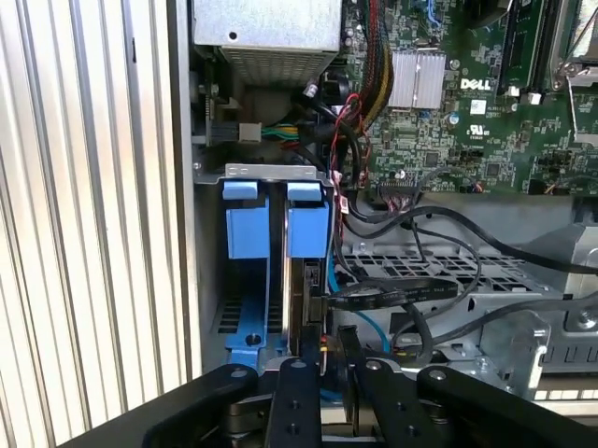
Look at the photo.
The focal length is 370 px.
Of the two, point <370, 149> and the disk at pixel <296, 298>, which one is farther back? It would be point <370, 149>.
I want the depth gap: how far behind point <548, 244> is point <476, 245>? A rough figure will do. Roughly 6 cm.
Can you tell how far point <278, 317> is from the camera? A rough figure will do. Roughly 24 cm.
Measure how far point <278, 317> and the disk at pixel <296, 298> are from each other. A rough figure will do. Around 5 cm, point to point.
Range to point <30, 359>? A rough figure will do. 35 cm from the camera.
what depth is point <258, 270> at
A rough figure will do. Point <258, 270> sits about 33 cm away.
